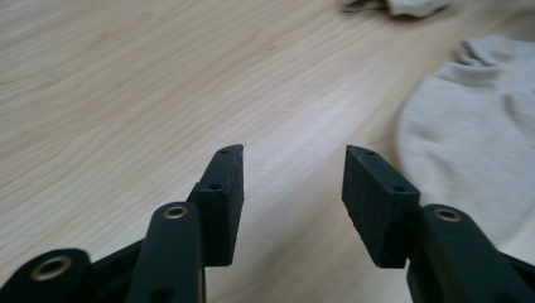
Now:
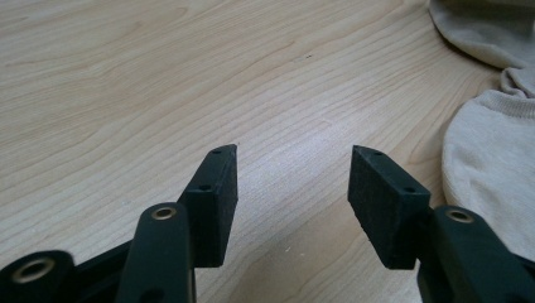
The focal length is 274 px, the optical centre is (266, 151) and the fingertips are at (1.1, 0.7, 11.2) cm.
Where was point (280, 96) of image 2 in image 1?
[245, 90]
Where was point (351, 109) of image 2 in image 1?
[314, 95]
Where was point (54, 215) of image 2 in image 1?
[35, 227]
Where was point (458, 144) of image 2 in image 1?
[414, 120]
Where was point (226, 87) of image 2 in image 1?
[191, 88]
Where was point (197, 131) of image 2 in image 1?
[165, 134]
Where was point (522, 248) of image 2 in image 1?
[474, 214]
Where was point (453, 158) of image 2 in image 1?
[408, 134]
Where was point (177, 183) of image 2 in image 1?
[147, 186]
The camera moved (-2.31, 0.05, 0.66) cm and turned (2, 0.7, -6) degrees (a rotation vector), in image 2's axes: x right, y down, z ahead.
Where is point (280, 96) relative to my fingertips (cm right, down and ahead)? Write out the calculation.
Same point in image 1: (245, 90)
Lens distortion: small
Without the rotation = (245, 90) rotated by (-2, -0.7, 6) degrees = (248, 98)
Disparity in x = 248 - 280 = -32 px
Pixels from centre = 248 - 266 = -18 px
Depth = (focal length × move right - pixels from centre × move ahead) / disparity = (274 × (-2.31) - (-18) × 0.66) / (-32) = (-632.94 - (-11.88)) / (-32) = -621.06 / (-32) = 19.4 cm
Right of the camera = (x - centre x) × depth / focal length = (280 - 266) × 19.4 / 274 = 1.0 cm
Down from the camera = (y - centre y) × depth / focal length = (96 - 151) × 19.4 / 274 = -3.9 cm
Offset = (right, down, depth) - fingertips = (1.0, -3.9, 19.4) - (1.1, 0.7, 11.2) = (-0.1, -4.6, 8.2) cm
If I closed now, would that point be between the fingertips? no
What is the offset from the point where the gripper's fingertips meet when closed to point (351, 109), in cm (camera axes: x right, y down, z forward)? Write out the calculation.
Same point in image 1: (314, 95)
Lens distortion: small
Without the rotation = (314, 95) rotated by (-2, -0.7, 6) degrees = (315, 110)
Disparity in x = 315 - 351 = -36 px
Pixels from centre = 315 - 266 = 49 px
Depth = (focal length × move right - pixels from centre × move ahead) / disparity = (274 × (-2.31) - 49 × 0.66) / (-36) = (-632.94 - 32.34) / (-36) = -665.28 / (-36) = 18.5 cm
Right of the camera = (x - centre x) × depth / focal length = (351 - 266) × 18.5 / 274 = 5.7 cm
Down from the camera = (y - centre y) × depth / focal length = (109 - 151) × 18.5 / 274 = -2.8 cm
Offset = (right, down, depth) - fingertips = (5.7, -2.8, 18.5) - (1.1, 0.7, 11.2) = (4.6, -3.5, 7.3) cm
If I closed now, would that point be between the fingertips? no
